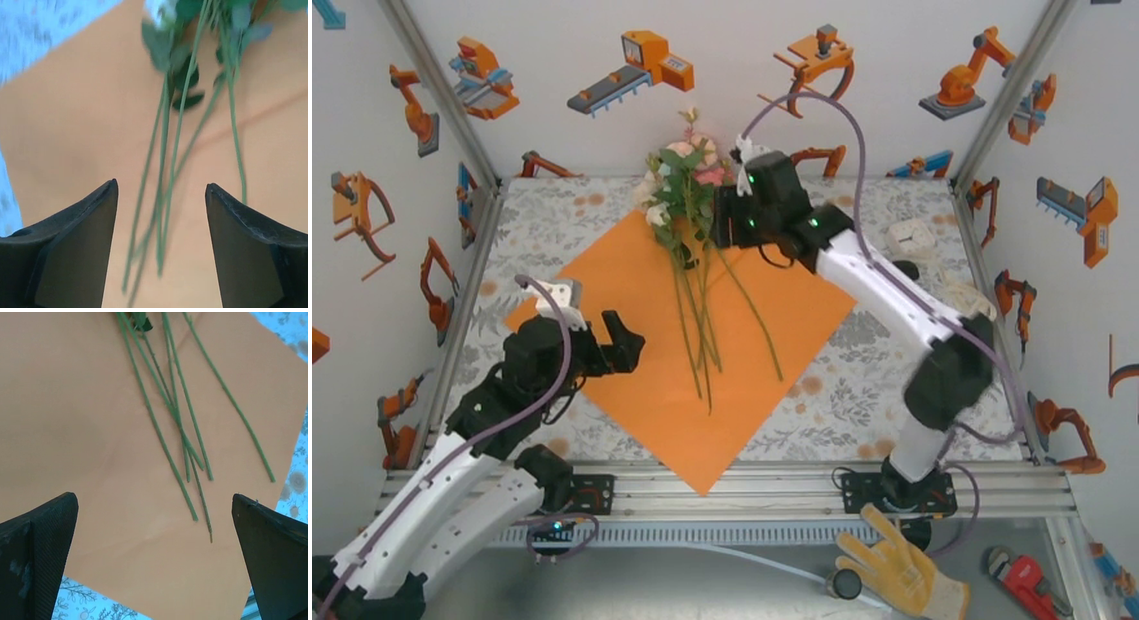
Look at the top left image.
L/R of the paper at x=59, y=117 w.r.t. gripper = left
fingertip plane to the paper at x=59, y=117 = 0.263 metres
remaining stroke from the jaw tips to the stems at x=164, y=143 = 0.186 metres
